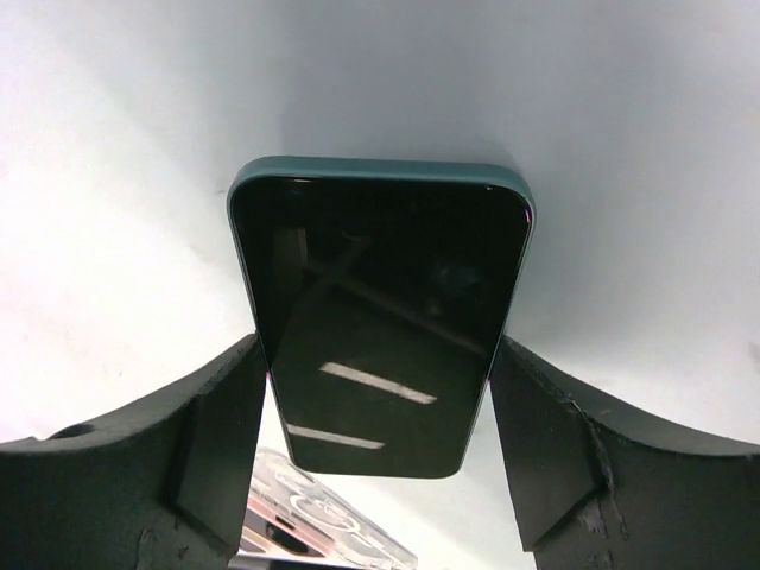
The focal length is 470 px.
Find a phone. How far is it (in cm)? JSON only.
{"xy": [381, 264], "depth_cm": 11.7}
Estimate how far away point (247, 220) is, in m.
0.110
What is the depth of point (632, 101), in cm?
8.7
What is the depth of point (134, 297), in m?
0.209
